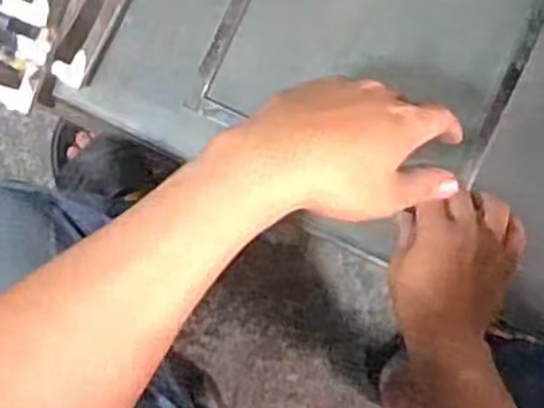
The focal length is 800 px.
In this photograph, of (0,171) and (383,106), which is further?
(0,171)

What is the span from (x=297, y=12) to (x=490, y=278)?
0.902 ft

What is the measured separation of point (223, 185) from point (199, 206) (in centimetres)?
1.5

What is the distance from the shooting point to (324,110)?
0.420 m

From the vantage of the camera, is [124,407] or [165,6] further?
[165,6]

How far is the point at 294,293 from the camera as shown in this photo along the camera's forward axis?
95.1 centimetres

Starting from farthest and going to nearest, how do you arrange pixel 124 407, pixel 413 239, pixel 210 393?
pixel 210 393 → pixel 413 239 → pixel 124 407

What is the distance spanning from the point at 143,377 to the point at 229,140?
0.411ft

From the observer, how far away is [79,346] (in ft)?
1.233

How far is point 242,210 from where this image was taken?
392 mm

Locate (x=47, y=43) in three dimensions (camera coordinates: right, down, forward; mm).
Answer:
(-182, -130, 628)

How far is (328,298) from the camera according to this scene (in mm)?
953

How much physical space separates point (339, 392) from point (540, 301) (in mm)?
302

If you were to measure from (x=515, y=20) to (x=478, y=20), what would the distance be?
0.030 meters

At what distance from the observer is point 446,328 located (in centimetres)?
60.1

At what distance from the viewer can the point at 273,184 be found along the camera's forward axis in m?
0.392

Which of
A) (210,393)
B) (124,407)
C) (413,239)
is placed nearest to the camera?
(124,407)

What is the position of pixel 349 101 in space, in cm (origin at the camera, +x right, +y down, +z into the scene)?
(4.1, -5.5, 43.1)

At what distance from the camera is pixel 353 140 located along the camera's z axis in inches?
16.30

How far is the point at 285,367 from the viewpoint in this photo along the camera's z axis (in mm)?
954

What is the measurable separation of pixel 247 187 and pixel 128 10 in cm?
37.9

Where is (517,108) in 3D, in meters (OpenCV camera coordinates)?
(0.211, -0.085, 0.723)

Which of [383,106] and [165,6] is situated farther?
[165,6]
